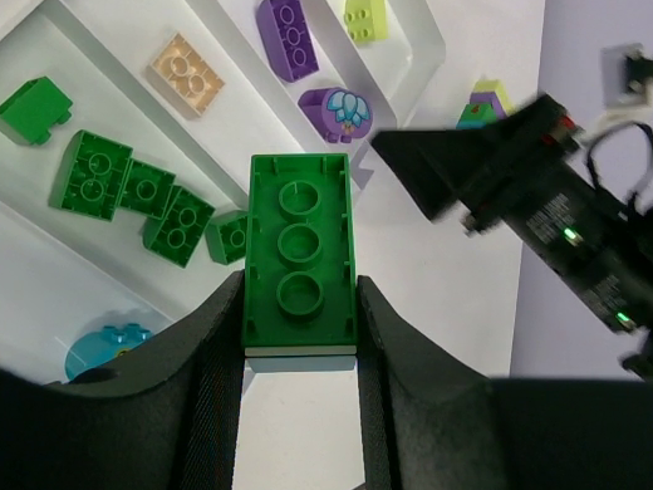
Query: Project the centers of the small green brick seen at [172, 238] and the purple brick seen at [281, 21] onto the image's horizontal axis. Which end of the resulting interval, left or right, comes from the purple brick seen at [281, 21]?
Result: right
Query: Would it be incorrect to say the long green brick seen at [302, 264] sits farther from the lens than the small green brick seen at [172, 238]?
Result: yes
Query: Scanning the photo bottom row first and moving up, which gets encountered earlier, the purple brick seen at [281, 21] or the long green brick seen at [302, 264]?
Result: the long green brick
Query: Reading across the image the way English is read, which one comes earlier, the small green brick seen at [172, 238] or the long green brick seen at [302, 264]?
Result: the small green brick
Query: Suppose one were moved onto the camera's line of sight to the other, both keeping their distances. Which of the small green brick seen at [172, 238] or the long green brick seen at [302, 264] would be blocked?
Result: the small green brick
